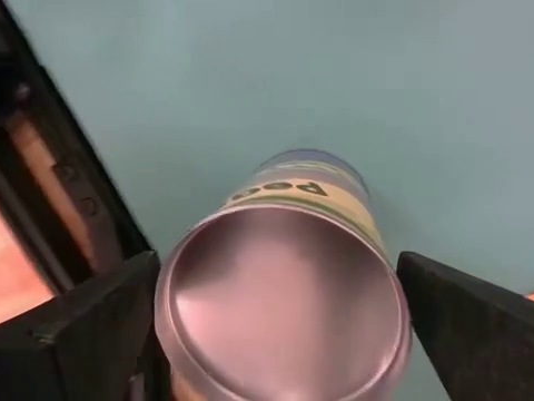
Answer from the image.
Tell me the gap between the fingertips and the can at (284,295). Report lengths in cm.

About 2.0 centimetres.

